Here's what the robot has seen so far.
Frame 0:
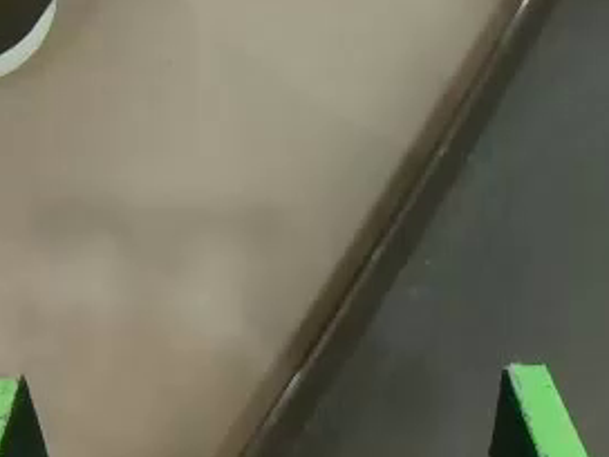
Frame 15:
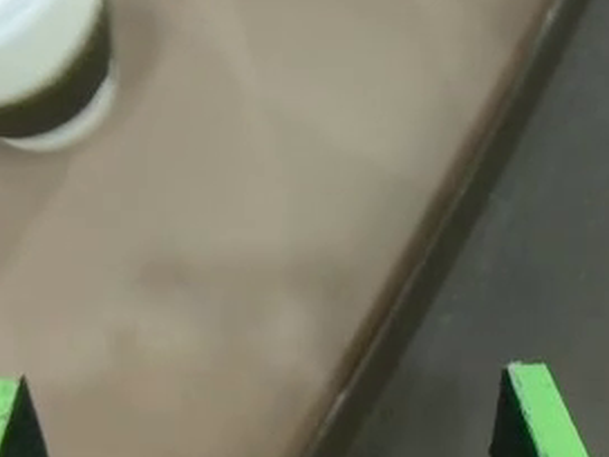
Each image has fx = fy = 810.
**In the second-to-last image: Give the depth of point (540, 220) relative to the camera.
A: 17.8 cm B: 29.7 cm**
B

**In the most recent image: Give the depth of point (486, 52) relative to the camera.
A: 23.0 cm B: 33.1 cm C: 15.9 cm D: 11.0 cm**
B

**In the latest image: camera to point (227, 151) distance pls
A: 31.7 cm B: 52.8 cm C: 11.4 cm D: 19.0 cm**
A

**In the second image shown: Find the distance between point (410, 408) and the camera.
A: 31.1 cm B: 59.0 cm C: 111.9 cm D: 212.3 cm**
A

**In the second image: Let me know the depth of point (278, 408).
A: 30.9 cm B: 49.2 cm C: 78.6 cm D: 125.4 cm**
A

